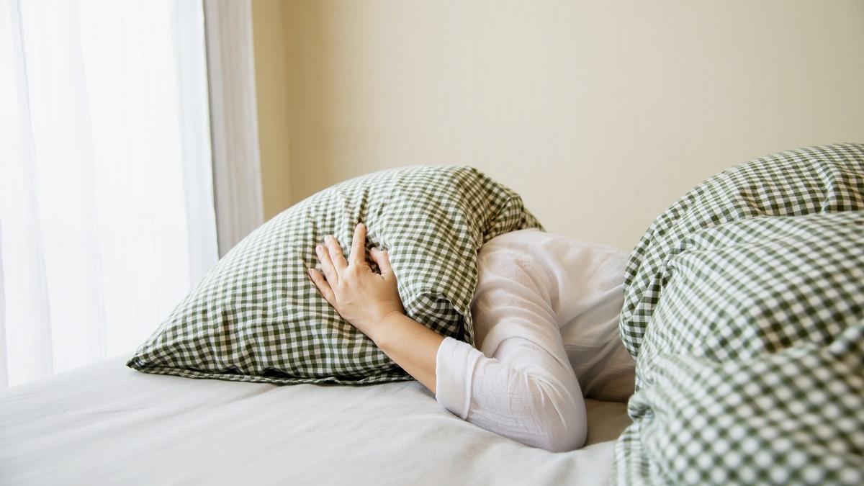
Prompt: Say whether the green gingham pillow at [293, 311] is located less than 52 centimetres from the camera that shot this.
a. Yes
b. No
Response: b.

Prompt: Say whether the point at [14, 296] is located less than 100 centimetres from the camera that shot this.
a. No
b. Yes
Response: a.

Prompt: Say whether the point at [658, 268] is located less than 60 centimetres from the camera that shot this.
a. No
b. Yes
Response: a.

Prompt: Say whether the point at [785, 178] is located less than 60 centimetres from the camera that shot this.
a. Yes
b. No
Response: b.

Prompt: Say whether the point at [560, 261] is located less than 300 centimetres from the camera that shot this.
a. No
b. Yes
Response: b.

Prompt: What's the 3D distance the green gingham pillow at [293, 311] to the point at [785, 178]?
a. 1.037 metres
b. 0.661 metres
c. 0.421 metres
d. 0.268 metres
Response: b.

